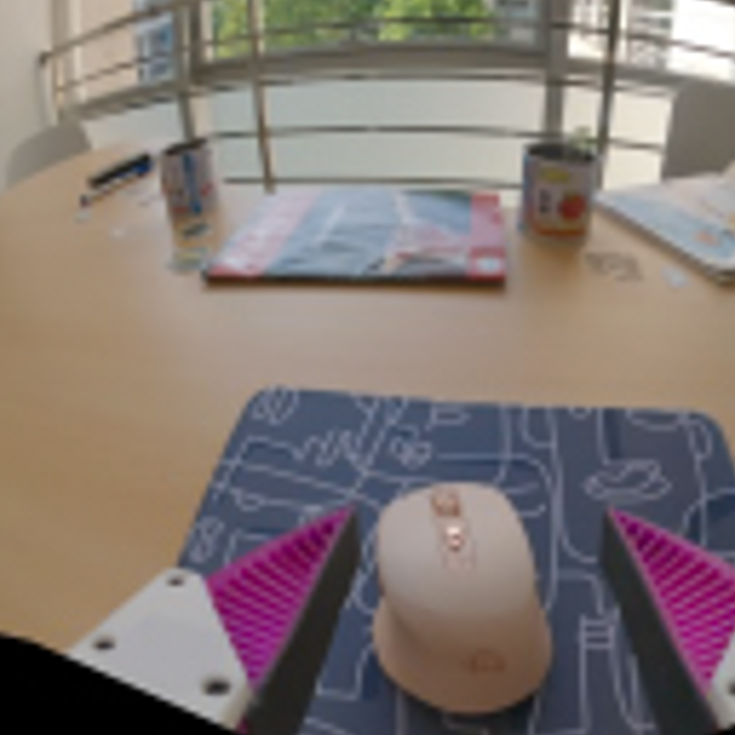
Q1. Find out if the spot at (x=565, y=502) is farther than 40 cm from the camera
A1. No

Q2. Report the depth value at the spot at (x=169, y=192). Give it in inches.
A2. 22.6 in.

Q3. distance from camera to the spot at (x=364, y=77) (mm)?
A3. Somewhere near 1655 mm.

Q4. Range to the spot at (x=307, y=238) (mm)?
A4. 492 mm from the camera.

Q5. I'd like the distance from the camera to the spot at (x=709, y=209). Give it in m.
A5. 0.479 m from the camera.

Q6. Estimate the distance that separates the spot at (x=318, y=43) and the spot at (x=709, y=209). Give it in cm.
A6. Straight line: 168.1 cm.

